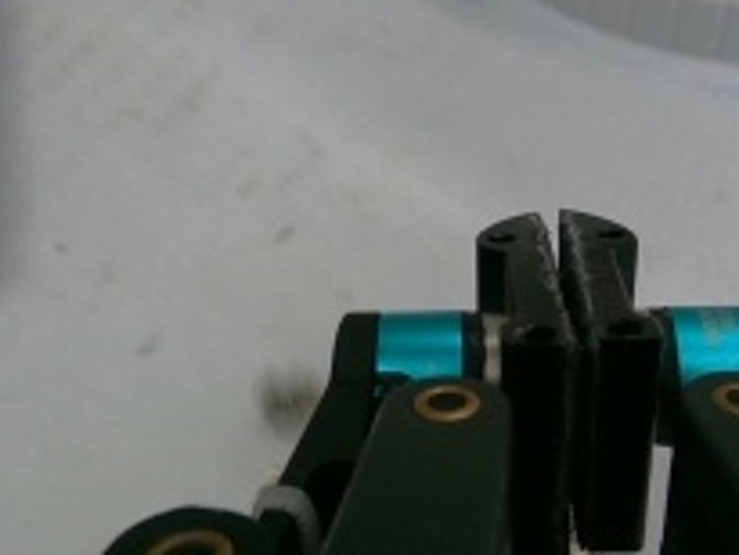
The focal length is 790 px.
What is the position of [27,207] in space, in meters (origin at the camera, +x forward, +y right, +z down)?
(0.173, -0.069, -0.014)

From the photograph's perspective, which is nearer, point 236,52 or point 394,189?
point 394,189

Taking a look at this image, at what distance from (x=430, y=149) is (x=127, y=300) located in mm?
66

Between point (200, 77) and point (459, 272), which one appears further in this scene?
point (200, 77)

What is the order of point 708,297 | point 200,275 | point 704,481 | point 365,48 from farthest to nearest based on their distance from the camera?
point 365,48, point 200,275, point 708,297, point 704,481

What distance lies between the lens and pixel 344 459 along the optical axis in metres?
0.078

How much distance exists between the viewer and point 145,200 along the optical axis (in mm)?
169

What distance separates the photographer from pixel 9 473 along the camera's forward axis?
5.50 inches

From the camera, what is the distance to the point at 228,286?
0.153 meters

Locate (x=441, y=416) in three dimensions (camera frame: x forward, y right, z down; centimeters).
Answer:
(7.3, 0.7, 1.3)

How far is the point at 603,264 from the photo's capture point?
93mm

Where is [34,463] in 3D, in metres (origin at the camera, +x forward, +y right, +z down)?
(0.140, -0.056, 0.032)

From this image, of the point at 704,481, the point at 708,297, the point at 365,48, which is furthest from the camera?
the point at 365,48

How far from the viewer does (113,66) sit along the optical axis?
7.59 inches

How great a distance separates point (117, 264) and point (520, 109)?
3.43 inches

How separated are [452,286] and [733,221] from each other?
55 mm

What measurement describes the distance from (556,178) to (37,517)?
11.0 centimetres

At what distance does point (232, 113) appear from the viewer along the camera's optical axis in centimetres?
17.8

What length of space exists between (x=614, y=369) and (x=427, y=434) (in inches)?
0.91

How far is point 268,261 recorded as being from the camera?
0.508 feet

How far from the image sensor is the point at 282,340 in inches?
5.69

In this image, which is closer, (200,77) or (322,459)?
(322,459)

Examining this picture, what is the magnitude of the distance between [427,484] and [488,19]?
144 millimetres
